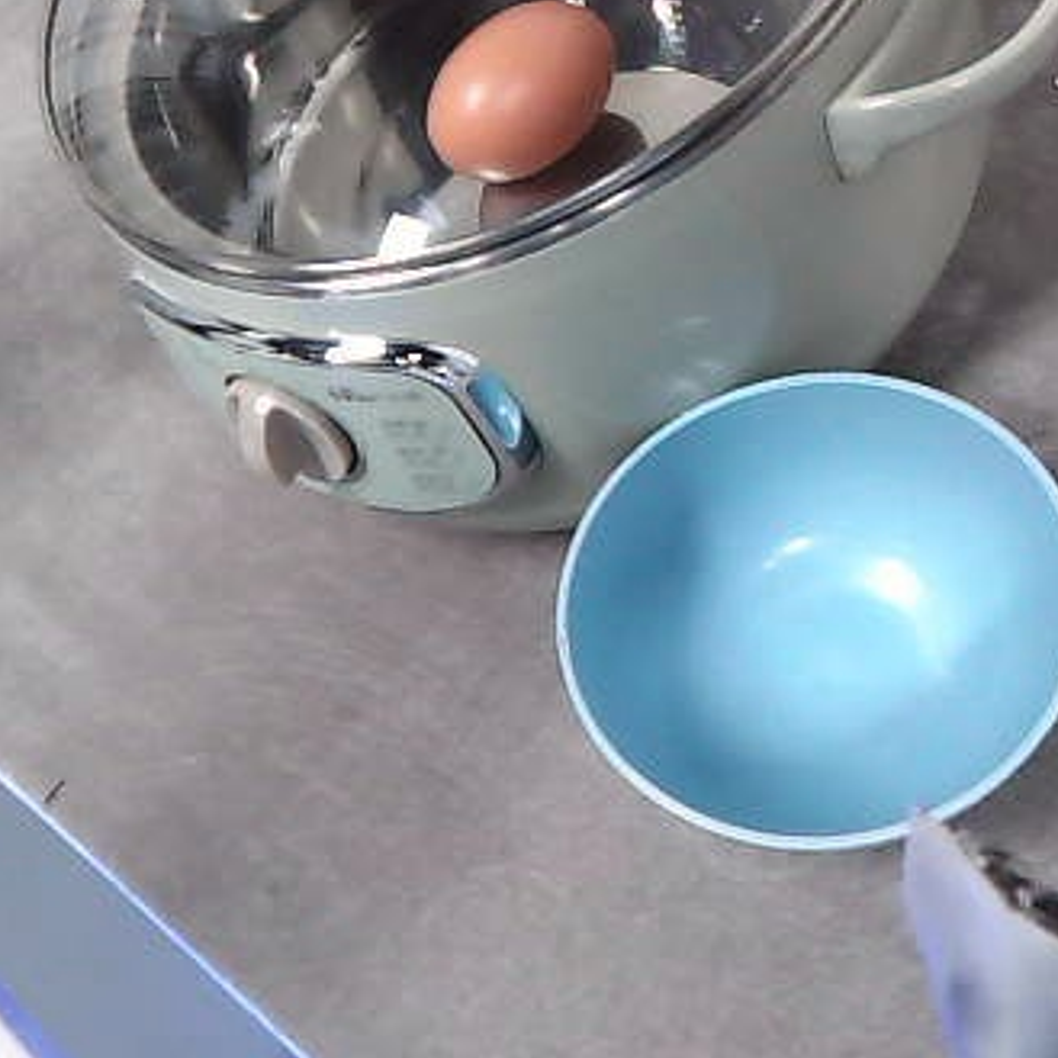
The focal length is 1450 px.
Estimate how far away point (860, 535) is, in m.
0.385
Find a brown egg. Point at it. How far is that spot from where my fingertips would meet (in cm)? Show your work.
Where the fingertips would meet: pixel (426, 873), depth ≈ 13.4 cm
Brown egg: pixel (519, 91), depth ≈ 40.5 cm
Forward = object depth - fingertip depth = 40.5 - 13.4 = 27.1 cm
Right of the fingertips ≈ 2.6 cm
Down from the fingertips ≈ -16.6 cm
Total distance = √(forward² + right² + down²) = √(27.1² + 2.6² + (-16.6)²) = 31.9 cm
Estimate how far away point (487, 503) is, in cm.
38.7
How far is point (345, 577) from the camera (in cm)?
46.4
